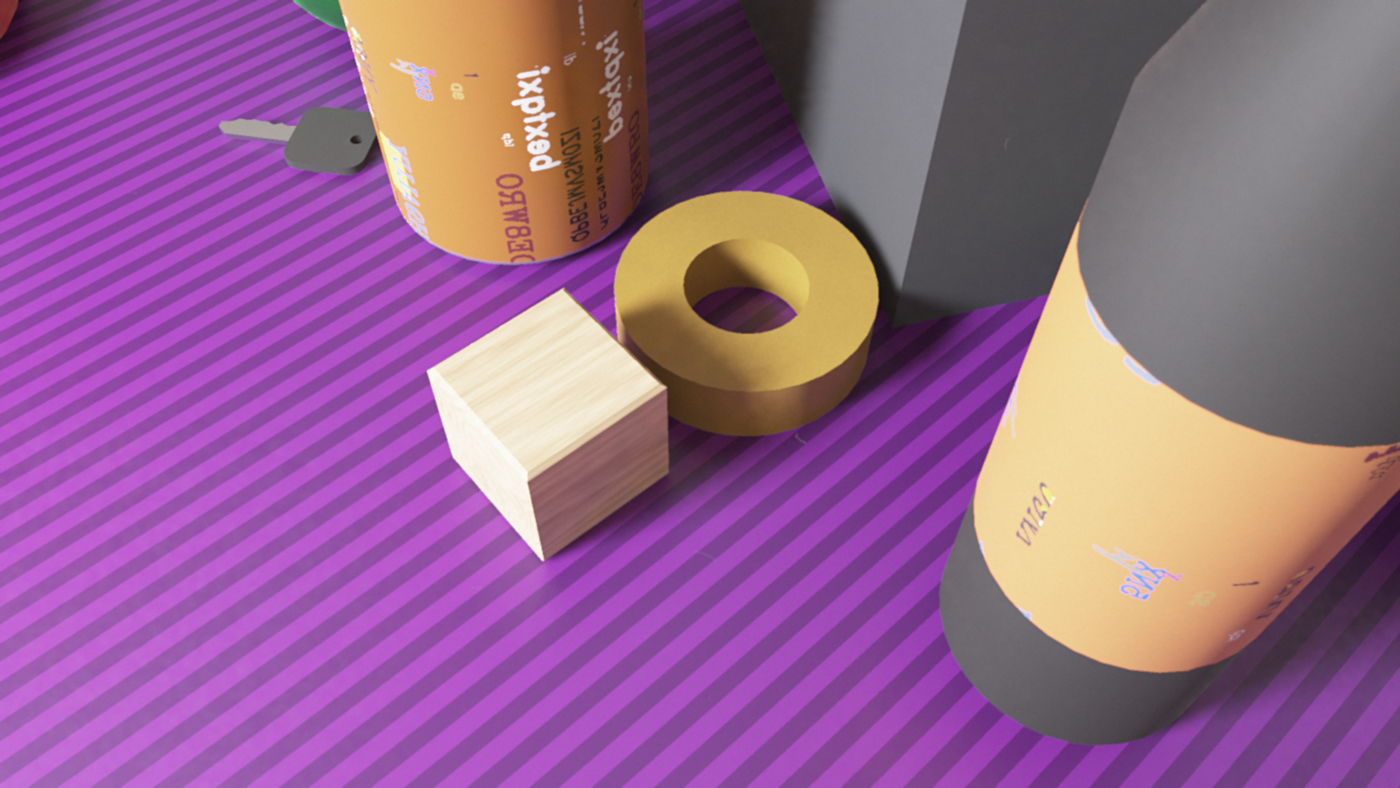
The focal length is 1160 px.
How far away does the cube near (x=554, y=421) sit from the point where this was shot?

~24.7 cm.

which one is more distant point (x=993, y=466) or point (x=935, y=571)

Point (x=935, y=571).

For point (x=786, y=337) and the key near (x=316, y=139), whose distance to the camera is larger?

The key near (x=316, y=139).

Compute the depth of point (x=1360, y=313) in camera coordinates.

~13.3 cm.

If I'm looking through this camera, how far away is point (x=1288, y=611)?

~26.4 cm.

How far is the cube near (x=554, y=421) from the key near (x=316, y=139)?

~15.4 cm.

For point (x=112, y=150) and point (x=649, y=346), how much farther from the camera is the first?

~6.6 cm.

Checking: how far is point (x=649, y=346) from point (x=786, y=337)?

~3.4 cm.

